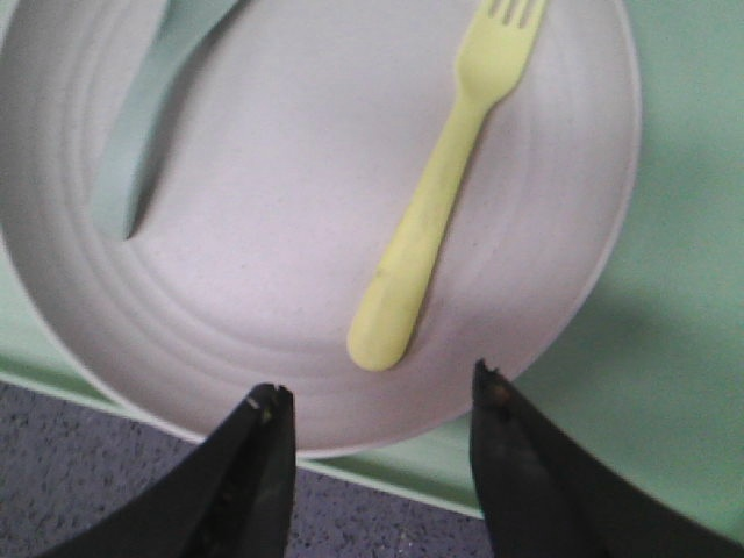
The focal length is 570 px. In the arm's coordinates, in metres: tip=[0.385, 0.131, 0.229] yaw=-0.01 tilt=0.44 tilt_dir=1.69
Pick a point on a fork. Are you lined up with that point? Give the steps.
Fork: at (500, 37)
Going straight down, the gripper lands at: (397, 371)
Error right in the picture ≈ 0.043 m
Error up in the picture ≈ 0.125 m
Picture right, in the arm's axes = (cos(yaw), sin(yaw)) = (cos(-0.01), sin(-0.01)) = (1.000, -0.010)
Picture up, in the arm's axes = (-sin(yaw), cos(yaw)) = (0.010, 1.000)
Move = error right × picture right + error up × picture up = 0.043 × (1.000, -0.010) + 0.125 × (0.010, 1.000) = (0.044, 0.125) m
New position = tip + move = (0.385, 0.131) + (0.044, 0.125) = (0.429, 0.256) m
Length of the move = √(0.044² + 0.125²) = 0.133 m
Lined up (within 0.02 m)? 0.133 ≥ 0.02, so no
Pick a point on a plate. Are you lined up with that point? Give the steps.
Plate: at (314, 109)
Going straight down, the gripper lands at: (397, 371)
Error right in the picture ≈ -0.029 m
Error up in the picture ≈ 0.103 m
Picture right, in the arm's axes = (cos(yaw), sin(yaw)) = (cos(-0.01), sin(-0.01)) = (1.000, -0.010)
Picture up, in the arm's axes = (-sin(yaw), cos(yaw)) = (0.010, 1.000)
Move = error right × picture right + error up × picture up = -0.029 × (1.000, -0.010) + 0.103 × (0.010, 1.000) = (-0.028, 0.103) m
New position = tip + move = (0.385, 0.131) + (-0.028, 0.103) = (0.357, 0.234) m
Length of the move = √((-0.028)² + 0.103²) = 0.107 m
Lined up (within 0.02 m)? 0.107 ≥ 0.02, so no
